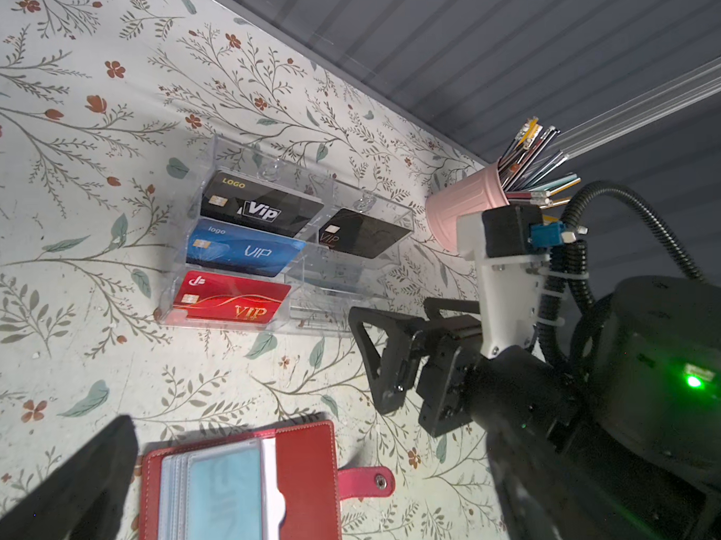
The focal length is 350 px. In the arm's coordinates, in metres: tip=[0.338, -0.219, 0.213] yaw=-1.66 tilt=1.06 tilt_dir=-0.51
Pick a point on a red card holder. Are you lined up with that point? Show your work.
Red card holder: pixel (304, 444)
Where the gripper would land, going straight down: (132, 427)
Error right in the picture ≈ 0.137 m
Error up in the picture ≈ -0.014 m
Picture right, in the arm's axes = (cos(yaw), sin(yaw)) = (cos(-1.66), sin(-1.66)) = (-0.089, -0.996)
Picture up, in the arm's axes = (-sin(yaw), cos(yaw)) = (0.996, -0.089)
Move = error right * picture right + error up * picture up = 0.137 * (-0.089, -0.996) + (-0.014) * (0.996, -0.089) = (-0.026, -0.135) m
Target = tip + move = (0.338, -0.219) + (-0.026, -0.135) = (0.312, -0.354) m
Distance to move = sqrt((-0.026)^2 + (-0.135)^2) = 0.137 m
Lined up (within 0.02 m)? 0.137 >= 0.02, so no
